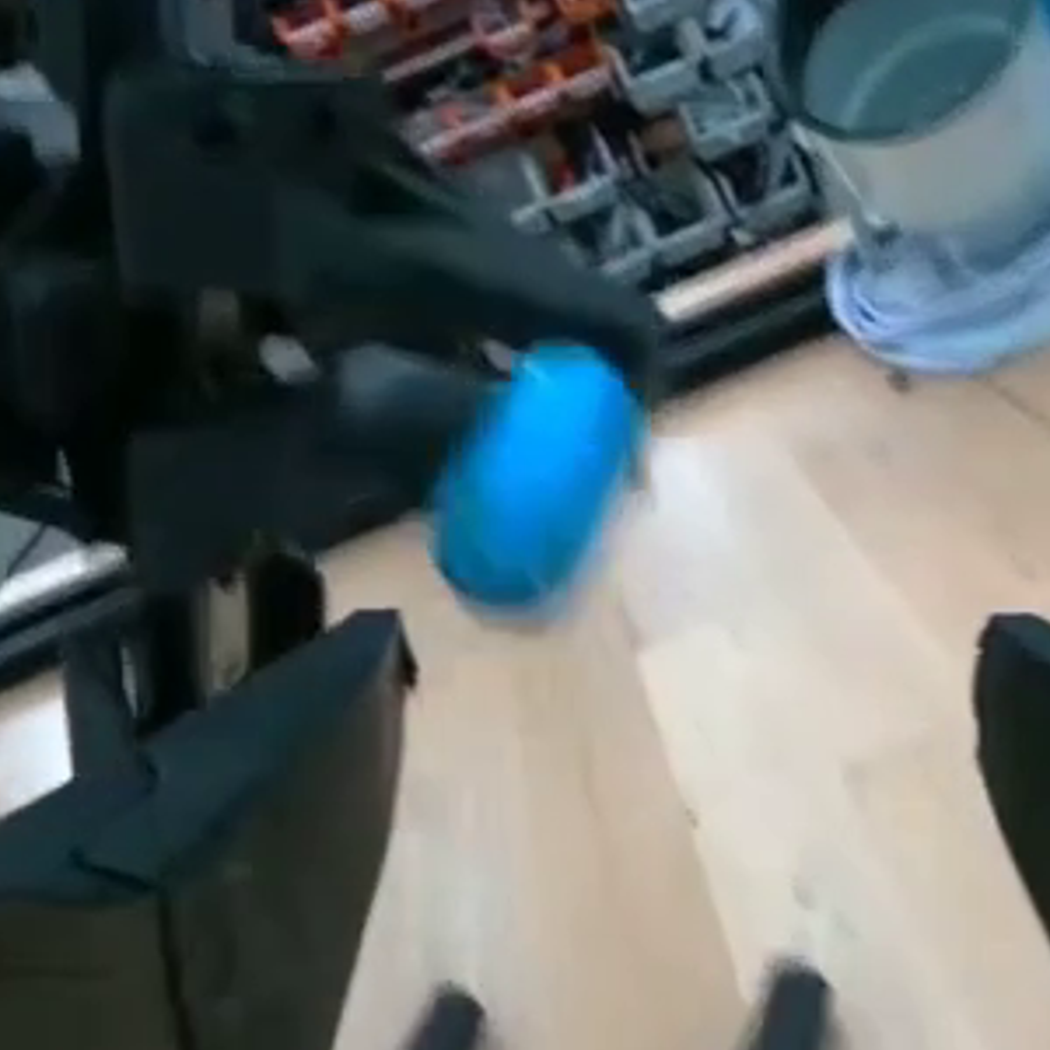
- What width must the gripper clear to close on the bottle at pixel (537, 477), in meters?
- 0.020 m
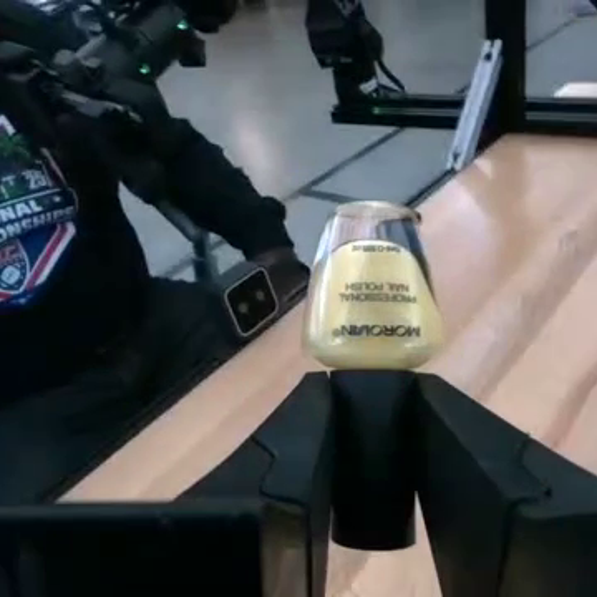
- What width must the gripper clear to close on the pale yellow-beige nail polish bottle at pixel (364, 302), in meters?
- 0.023 m
